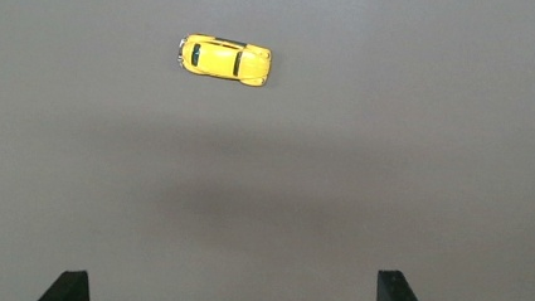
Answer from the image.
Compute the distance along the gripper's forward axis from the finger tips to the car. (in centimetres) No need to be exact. 41
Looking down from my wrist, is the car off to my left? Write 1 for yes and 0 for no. 1
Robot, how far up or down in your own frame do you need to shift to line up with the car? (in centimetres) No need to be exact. up 7
